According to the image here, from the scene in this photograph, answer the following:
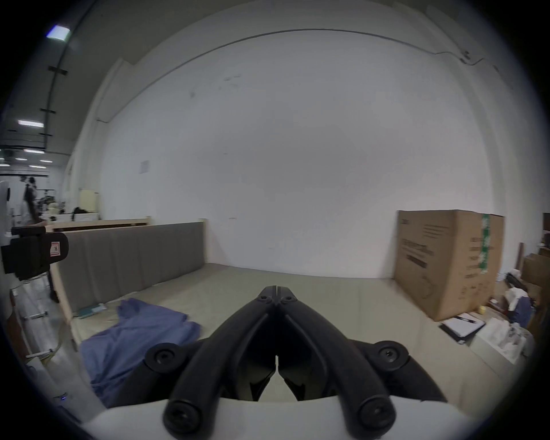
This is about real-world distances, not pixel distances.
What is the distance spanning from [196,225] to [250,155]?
70.8cm

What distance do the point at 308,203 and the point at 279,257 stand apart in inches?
18.05

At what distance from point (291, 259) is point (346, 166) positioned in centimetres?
78.4

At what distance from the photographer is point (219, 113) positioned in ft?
4.25

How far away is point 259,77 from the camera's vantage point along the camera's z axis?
1179 millimetres

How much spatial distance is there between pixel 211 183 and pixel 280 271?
3.099 feet

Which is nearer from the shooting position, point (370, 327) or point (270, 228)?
point (370, 327)

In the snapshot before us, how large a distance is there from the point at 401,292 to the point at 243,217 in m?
1.24

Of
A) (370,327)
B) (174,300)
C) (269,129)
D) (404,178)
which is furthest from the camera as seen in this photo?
(269,129)

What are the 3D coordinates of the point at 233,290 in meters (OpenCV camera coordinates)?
(-0.234, 0.399, 0.855)

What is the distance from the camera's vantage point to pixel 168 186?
148.3cm

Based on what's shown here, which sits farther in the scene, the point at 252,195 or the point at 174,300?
the point at 252,195

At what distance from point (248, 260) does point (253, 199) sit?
1.610 ft

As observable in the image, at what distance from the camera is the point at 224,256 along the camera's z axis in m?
1.33

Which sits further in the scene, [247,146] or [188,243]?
[247,146]

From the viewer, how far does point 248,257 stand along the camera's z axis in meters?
1.27

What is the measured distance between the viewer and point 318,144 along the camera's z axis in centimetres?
109.4

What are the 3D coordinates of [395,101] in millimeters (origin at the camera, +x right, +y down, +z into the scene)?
(1019, -1003, 872)

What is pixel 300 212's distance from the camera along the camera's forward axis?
1.16m

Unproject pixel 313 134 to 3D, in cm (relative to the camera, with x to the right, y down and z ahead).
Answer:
(29.3, -64.7, 109.6)

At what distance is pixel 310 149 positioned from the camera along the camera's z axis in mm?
1112

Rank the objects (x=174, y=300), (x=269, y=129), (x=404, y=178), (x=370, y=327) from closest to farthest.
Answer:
(x=370, y=327), (x=174, y=300), (x=404, y=178), (x=269, y=129)

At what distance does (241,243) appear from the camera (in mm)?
1285
